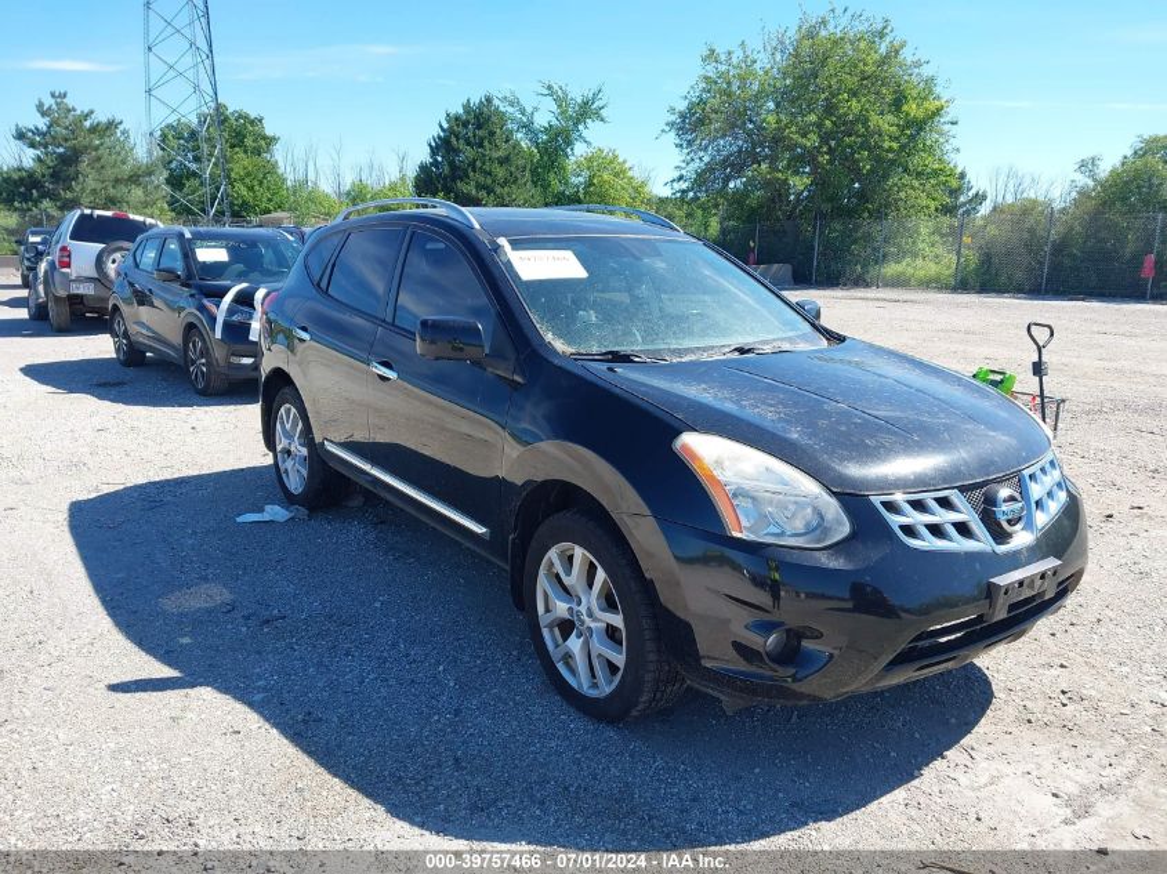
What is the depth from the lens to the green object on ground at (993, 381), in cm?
609.8
